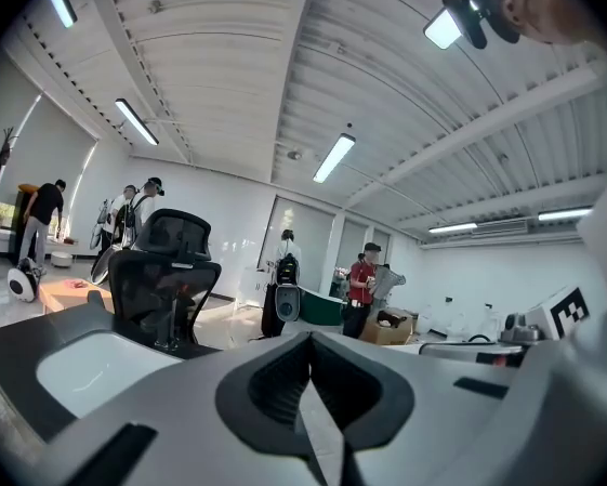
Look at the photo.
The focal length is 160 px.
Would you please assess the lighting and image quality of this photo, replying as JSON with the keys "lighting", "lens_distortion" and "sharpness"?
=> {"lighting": "bright indoor light with ceiling lamps on", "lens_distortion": "strong fisheye curvature", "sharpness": "somewhat soft, with limited fine detail"}
Let me know whether the black office chair seen at <163, 268> is farther from the camera than 0.34 meters.
=> Yes
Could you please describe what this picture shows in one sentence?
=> A wide-angle view from a gripper shows a bright white room with a black mesh office chair, several people standing in the background, and assorted equipment and boxes around them.
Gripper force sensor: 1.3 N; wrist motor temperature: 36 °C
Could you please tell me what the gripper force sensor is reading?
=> It reads 1.3 N.
Could you estimate how far the surface at <423, 237> is from the camera in m? A rough figure will do.
=> 4.4
